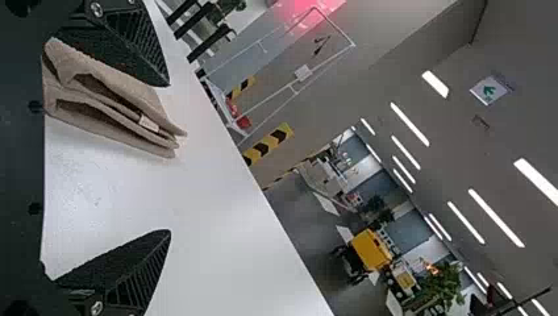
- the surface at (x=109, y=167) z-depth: 27.8 cm
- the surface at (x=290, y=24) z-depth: 264.4 cm
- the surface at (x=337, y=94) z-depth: 235.2 cm
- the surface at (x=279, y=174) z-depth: 307.2 cm
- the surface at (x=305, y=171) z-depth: 719.4 cm
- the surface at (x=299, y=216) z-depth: 443.6 cm
